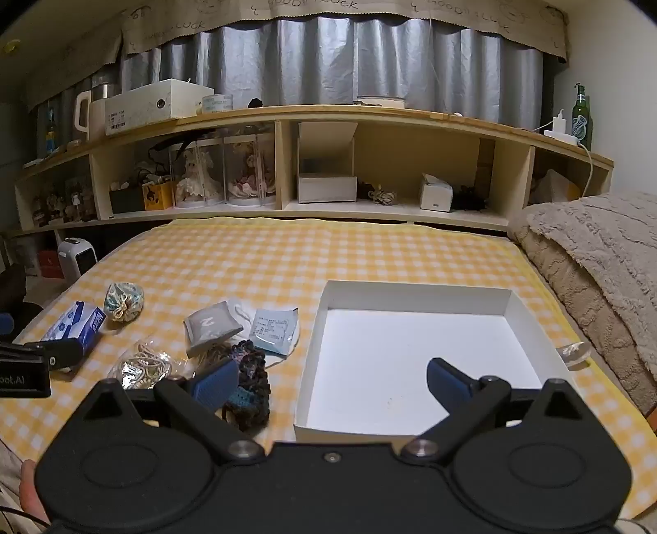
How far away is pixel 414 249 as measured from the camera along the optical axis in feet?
2.196

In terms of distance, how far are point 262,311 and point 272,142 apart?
53.9cm

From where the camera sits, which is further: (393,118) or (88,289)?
(393,118)

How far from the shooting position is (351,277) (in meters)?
0.572

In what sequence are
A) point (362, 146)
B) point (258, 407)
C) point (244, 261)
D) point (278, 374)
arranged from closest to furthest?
1. point (258, 407)
2. point (278, 374)
3. point (244, 261)
4. point (362, 146)

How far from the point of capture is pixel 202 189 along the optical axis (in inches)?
33.87

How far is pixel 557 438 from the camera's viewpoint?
0.048 m

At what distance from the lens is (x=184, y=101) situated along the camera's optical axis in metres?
0.681

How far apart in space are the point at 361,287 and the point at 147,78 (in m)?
1.252

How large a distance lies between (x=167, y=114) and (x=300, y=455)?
88.1 centimetres

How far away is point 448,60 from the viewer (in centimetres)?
80.6

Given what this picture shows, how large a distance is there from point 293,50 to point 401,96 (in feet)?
1.367

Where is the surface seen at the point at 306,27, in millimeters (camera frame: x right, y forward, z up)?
(-102, 787, 905)

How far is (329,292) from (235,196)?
0.559m

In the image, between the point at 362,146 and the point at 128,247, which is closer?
the point at 128,247

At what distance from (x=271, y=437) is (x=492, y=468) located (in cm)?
28.9

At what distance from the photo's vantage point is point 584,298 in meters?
0.439

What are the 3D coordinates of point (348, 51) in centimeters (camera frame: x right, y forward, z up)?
(4.3, 82.7, 80.4)

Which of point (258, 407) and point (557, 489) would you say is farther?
point (258, 407)

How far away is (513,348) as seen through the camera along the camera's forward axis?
1.319 ft

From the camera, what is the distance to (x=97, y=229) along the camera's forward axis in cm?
87.2

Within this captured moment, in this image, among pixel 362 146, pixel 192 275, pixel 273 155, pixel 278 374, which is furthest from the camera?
pixel 362 146

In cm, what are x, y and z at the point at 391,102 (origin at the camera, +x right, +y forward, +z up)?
(15.8, 73.6, 51.3)
